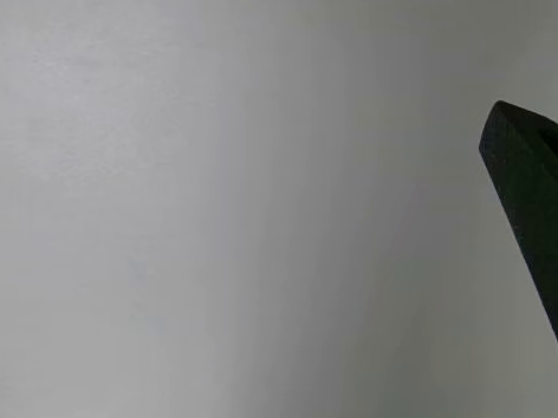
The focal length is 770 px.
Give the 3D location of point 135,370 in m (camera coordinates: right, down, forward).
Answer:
(-0.055, 0.061, 0.291)

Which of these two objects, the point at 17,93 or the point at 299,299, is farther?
the point at 299,299

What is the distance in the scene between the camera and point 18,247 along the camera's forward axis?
0.858ft

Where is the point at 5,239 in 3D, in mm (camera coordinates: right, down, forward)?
(-96, 11, 259)

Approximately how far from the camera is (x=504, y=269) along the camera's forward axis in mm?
289

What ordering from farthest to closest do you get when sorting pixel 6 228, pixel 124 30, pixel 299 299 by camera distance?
pixel 299 299 → pixel 6 228 → pixel 124 30

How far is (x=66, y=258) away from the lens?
0.872 feet

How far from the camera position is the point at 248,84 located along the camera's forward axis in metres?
0.247

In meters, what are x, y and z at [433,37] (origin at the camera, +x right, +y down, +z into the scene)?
(0.046, -0.054, 0.249)

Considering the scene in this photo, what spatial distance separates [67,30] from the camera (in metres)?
0.231

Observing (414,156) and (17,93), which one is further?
(414,156)

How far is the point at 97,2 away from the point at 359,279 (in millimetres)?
133

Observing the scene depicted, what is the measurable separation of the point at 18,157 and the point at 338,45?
0.110 meters

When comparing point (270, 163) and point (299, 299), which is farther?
point (299, 299)

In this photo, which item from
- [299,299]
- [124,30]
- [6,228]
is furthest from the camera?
[299,299]

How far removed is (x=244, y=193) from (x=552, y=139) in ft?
0.491

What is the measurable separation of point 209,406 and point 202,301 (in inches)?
1.90

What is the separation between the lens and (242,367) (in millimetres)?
296

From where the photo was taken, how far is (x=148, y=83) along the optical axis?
24.2 centimetres

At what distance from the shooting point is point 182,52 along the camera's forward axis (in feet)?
0.786

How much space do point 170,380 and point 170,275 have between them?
4.6cm

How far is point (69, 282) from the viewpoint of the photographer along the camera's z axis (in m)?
0.270

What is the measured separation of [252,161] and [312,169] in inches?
0.80
